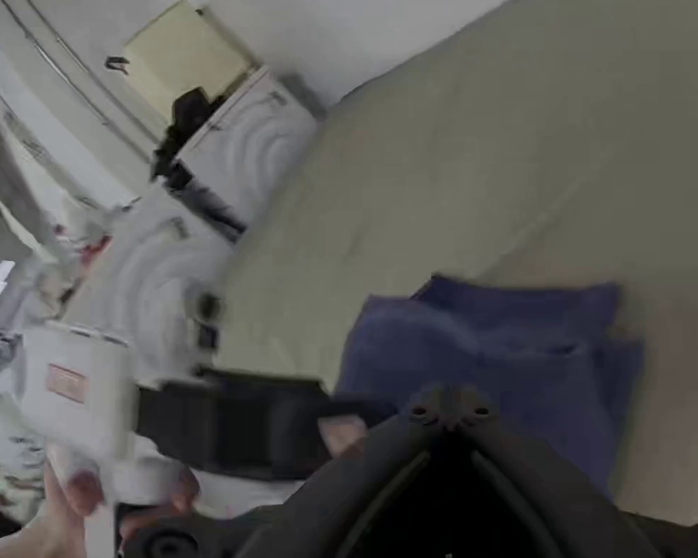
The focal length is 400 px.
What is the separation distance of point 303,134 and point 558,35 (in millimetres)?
1198

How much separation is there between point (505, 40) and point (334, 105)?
3.836ft

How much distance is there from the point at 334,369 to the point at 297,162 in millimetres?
1187

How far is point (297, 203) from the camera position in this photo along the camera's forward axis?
108.2cm

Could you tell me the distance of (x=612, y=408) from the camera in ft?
0.602

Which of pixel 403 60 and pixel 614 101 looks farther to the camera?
pixel 403 60

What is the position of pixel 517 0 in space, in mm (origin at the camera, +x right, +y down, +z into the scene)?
(370, -657, 734)

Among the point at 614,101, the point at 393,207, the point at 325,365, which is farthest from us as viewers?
the point at 393,207

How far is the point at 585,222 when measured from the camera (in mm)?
262

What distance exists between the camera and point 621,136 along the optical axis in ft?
0.876

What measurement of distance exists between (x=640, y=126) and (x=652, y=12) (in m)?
0.215

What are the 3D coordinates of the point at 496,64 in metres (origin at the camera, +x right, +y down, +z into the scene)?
(0.233, -0.355, 0.569)

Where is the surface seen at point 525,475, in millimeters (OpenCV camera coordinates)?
(31, 39, 67)

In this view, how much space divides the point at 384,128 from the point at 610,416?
30.82 inches

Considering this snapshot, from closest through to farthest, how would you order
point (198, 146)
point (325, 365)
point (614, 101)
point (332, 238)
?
1. point (614, 101)
2. point (325, 365)
3. point (332, 238)
4. point (198, 146)

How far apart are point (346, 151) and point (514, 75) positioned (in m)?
0.554

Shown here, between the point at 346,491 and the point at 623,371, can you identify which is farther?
the point at 623,371

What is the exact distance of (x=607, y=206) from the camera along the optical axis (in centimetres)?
25.1

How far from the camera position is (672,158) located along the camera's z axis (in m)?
0.215

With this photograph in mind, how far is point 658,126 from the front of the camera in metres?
0.236

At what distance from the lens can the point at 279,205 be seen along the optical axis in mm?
1270

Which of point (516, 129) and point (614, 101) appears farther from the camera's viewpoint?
point (516, 129)

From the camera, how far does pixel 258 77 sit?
1456 mm
